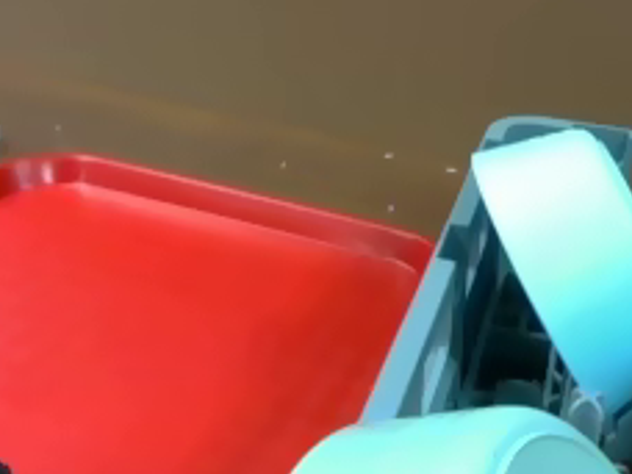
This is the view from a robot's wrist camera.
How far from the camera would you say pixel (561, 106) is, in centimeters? 60.4 centimeters
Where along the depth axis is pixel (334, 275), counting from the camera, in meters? 0.500 meters
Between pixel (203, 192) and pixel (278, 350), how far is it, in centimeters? 15.3 centimeters
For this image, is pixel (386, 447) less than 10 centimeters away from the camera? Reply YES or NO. NO
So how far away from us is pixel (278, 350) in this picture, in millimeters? 441 millimeters
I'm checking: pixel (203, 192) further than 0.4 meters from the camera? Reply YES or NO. YES
